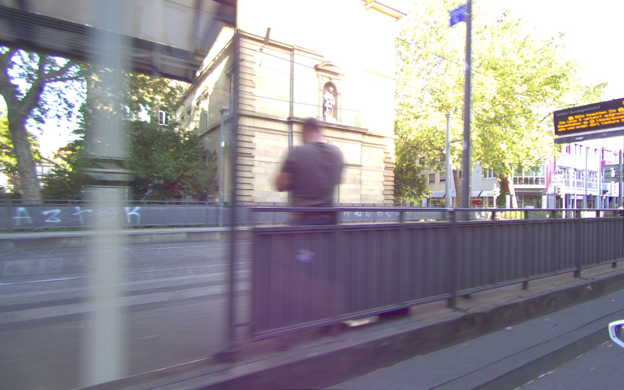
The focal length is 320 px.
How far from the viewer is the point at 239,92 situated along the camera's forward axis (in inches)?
80.4

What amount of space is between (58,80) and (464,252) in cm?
353

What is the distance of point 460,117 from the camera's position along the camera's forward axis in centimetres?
357

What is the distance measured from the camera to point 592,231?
5.01m

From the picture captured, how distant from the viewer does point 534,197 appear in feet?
143

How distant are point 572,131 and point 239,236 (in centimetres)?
955

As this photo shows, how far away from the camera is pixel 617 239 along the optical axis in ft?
18.2

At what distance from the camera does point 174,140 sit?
70.8 feet

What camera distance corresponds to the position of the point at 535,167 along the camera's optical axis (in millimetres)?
37075

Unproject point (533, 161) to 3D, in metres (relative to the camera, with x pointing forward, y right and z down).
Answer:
(33.64, 23.00, -3.65)

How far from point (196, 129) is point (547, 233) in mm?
27912

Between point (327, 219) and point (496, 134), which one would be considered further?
point (496, 134)

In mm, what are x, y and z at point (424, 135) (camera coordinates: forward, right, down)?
(30040, 10316, -5633)

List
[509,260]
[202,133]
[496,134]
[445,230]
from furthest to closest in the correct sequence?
[496,134], [202,133], [509,260], [445,230]

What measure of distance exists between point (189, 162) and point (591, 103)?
63.3 feet

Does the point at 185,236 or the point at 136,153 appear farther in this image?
the point at 136,153

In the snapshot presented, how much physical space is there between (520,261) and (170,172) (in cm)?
1908

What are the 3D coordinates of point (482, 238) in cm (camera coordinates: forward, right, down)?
(350, 184, 44)

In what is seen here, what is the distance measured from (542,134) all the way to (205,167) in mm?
31332

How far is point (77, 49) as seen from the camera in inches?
64.8

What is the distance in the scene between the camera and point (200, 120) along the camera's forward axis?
25.7 meters

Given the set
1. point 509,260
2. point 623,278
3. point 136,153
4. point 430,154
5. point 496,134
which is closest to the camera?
point 509,260

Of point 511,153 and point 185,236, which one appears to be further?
point 511,153
